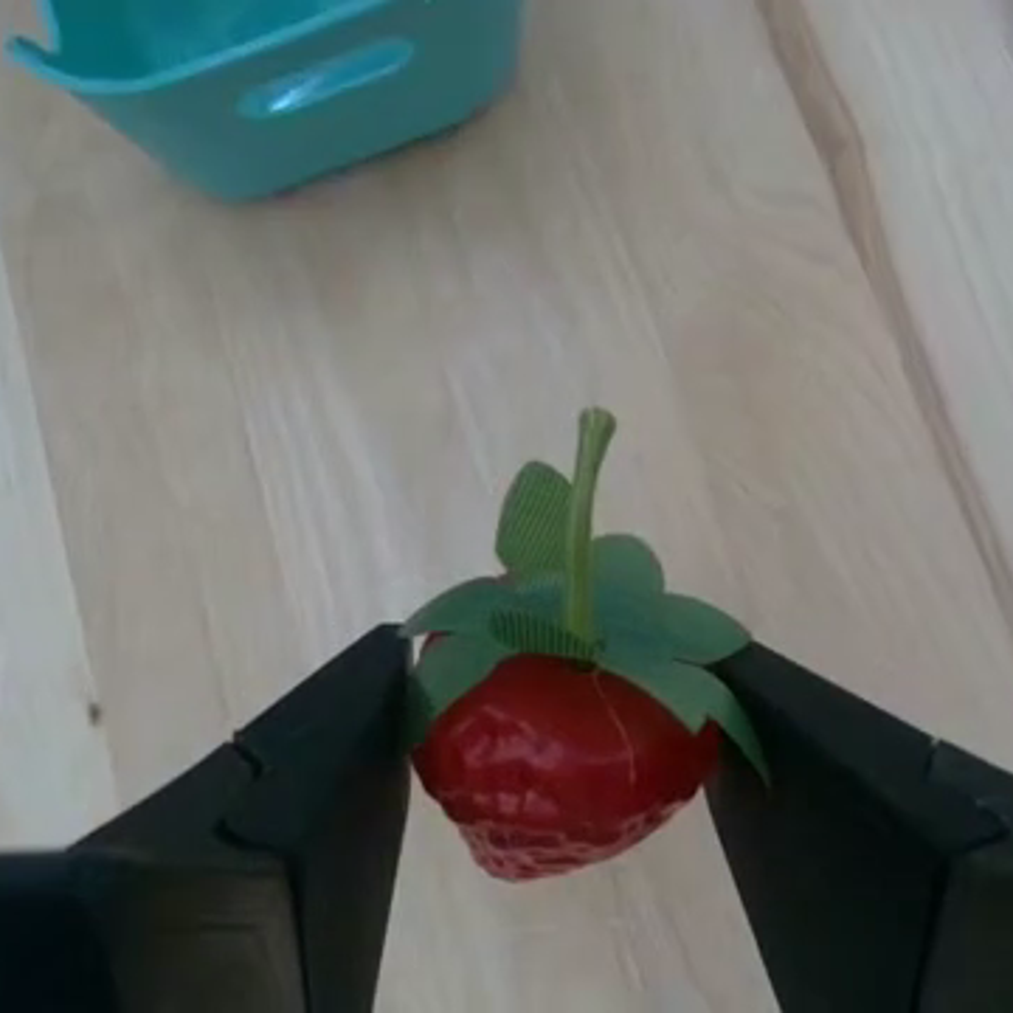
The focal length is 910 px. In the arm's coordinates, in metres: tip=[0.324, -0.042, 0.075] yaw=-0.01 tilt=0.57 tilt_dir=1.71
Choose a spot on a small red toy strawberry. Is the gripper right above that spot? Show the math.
Small red toy strawberry: pixel (552, 775)
Spot straight below the gripper: (561, 673)
Error right in the picture ≈ 0.000 m
Error up in the picture ≈ -0.009 m
Picture right, in the arm's axes = (cos(yaw), sin(yaw)) = (cos(-0.01), sin(-0.01)) = (1.000, -0.010)
Picture up, in the arm's axes = (-sin(yaw), cos(yaw)) = (0.010, 1.000)
Move = error right * picture right + error up * picture up = 0.000 * (1.000, -0.010) + (-0.009) * (0.010, 1.000) = (0.000, -0.009) m
New position = tip + move = (0.324, -0.042) + (0.000, -0.009) = (0.324, -0.051) m
Length of the move = sqrt(0.000^2 + (-0.009)^2) = 0.009 m
Lined up (within 0.02 m)? 0.009 < 0.02, so yes
